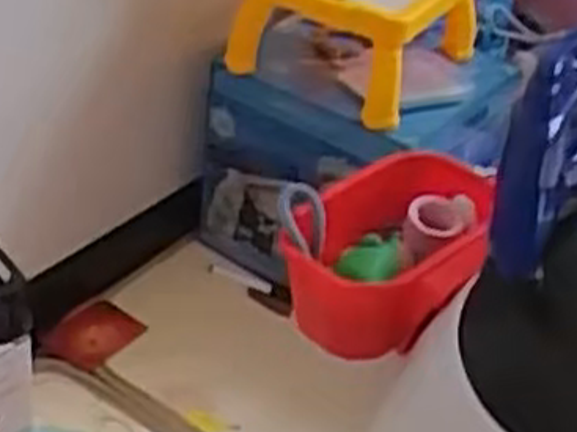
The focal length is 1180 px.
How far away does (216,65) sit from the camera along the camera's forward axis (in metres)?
1.116

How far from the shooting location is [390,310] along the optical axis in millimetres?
838

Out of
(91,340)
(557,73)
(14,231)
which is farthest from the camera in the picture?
(91,340)

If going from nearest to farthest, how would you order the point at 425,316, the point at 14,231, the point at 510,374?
the point at 510,374, the point at 425,316, the point at 14,231

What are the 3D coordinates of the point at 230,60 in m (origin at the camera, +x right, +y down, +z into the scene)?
(-0.055, -0.148, 1.118)

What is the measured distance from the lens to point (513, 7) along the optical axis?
1332 millimetres

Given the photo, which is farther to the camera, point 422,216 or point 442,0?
point 442,0

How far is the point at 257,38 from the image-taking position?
111.7 cm

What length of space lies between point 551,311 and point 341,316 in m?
0.192

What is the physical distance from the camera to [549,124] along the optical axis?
2.083ft

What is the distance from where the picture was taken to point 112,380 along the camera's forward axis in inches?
43.20

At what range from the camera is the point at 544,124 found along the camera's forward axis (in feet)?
2.090

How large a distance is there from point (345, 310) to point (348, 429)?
0.198 m

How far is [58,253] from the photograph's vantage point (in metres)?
1.109

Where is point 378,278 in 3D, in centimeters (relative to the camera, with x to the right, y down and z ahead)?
(6.4, 4.5, 84.7)

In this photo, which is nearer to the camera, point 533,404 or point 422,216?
point 533,404

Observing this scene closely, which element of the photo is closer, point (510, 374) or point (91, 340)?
point (510, 374)

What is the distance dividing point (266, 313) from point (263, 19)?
0.285 m

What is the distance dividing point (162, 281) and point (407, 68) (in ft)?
1.079

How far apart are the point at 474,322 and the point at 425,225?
19.2cm

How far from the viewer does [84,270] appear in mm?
1169

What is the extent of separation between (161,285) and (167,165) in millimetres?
121

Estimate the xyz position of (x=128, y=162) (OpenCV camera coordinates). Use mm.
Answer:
(-152, -51, 1111)
